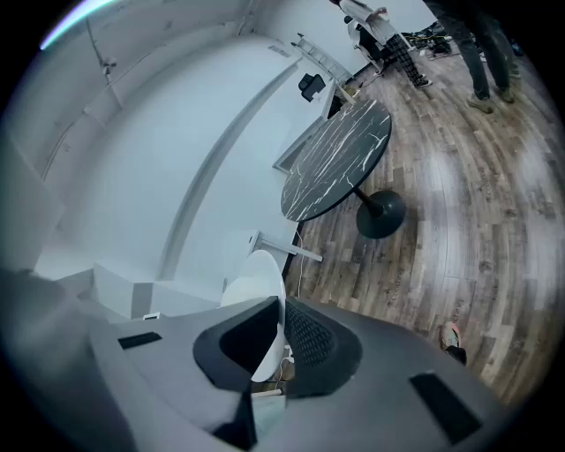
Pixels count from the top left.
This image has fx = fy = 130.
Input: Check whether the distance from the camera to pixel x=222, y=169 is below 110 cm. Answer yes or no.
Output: no
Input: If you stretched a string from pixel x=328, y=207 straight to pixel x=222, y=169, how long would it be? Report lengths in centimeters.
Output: Straight line: 147.8 cm.
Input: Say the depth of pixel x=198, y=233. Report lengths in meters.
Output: Close to 1.312 m.
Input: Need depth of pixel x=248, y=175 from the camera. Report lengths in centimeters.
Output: Estimated at 159.4 cm.
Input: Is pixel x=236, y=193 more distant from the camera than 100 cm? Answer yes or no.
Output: yes
